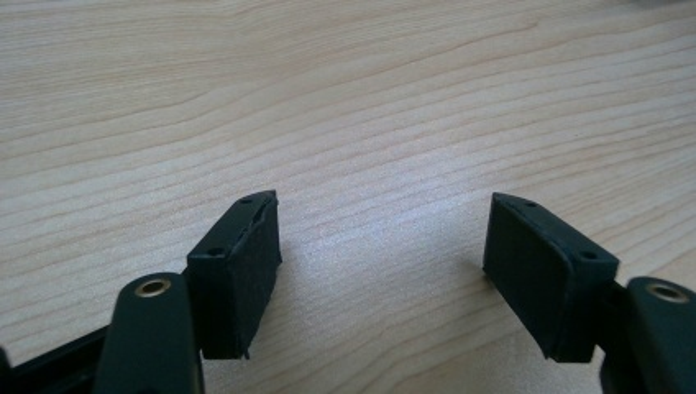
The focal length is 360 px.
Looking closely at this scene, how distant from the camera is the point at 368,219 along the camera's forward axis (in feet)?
0.38

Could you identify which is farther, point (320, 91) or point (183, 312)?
point (320, 91)

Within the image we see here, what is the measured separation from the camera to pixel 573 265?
6.5 centimetres

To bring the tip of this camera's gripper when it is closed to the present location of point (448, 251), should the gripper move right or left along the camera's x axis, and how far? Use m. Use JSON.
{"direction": "right", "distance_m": 0.022}

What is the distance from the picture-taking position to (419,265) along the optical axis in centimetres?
11.0

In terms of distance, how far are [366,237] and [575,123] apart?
98 millimetres

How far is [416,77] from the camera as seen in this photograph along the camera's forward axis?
151 mm

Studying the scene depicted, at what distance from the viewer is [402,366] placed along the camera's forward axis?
0.312ft

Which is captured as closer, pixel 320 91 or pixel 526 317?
pixel 526 317

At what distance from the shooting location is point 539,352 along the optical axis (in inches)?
3.92

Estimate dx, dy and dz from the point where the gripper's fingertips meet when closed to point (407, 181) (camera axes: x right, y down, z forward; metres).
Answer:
(0.011, -0.013, 0.011)

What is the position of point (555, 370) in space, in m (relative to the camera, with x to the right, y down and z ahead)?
(0.056, 0.047, 0.096)

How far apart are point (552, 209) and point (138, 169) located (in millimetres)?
144

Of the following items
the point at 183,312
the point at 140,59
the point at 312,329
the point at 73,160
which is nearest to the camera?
the point at 183,312

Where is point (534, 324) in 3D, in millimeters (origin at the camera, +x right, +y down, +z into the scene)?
(40, 27, 75)

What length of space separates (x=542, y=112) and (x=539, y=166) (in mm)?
28

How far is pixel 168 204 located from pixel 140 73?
0.07m

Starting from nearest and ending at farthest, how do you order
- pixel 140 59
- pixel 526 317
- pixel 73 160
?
1. pixel 526 317
2. pixel 73 160
3. pixel 140 59

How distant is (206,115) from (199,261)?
9.0 centimetres

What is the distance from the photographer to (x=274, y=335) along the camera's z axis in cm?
9.8

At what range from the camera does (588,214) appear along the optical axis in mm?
121

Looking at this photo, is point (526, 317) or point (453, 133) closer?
point (526, 317)

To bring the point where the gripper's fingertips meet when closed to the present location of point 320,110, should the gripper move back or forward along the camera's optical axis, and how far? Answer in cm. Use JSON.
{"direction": "forward", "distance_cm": 2.7}

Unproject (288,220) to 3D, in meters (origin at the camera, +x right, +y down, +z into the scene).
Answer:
(-0.020, 0.008, 0.116)

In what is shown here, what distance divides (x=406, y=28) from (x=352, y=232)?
0.11 meters

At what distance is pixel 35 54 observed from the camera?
15.0 centimetres

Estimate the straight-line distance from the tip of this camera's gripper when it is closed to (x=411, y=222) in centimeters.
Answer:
1.2
